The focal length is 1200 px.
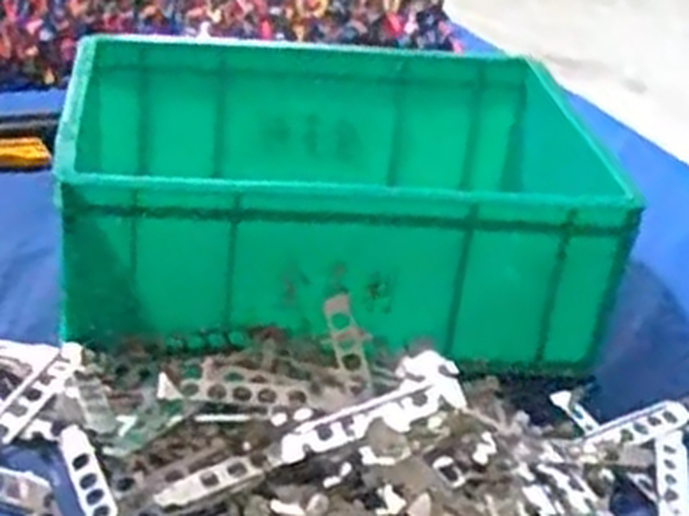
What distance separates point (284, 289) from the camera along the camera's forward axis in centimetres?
85.2

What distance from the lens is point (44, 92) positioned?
134.1cm

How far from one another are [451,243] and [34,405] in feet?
1.007

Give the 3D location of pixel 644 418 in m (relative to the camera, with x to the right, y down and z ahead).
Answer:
(0.203, 0.110, 0.841)

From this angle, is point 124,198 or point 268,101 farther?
point 268,101

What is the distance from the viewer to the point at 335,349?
80.9 centimetres

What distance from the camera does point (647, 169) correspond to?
1.340m

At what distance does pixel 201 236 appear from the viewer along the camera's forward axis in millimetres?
820

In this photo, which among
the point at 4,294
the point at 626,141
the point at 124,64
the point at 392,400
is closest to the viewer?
the point at 392,400

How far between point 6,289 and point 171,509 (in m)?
0.314

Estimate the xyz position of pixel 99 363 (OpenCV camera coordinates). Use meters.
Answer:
(-0.165, 0.072, 0.799)

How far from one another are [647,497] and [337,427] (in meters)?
0.210

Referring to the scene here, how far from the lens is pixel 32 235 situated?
1005 millimetres

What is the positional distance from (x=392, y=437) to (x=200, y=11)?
0.968m

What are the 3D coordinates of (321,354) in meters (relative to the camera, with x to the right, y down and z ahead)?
(-0.016, 0.066, 0.818)

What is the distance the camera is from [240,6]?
5.236ft

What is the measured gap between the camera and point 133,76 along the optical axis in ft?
3.365

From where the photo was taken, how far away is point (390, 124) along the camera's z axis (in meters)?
1.128

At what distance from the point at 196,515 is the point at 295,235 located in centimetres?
22.3

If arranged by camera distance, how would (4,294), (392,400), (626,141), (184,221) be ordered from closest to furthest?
1. (392,400)
2. (184,221)
3. (4,294)
4. (626,141)

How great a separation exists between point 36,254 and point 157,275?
193 mm

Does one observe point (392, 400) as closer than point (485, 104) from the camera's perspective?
Yes

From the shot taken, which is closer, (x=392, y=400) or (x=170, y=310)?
(x=392, y=400)
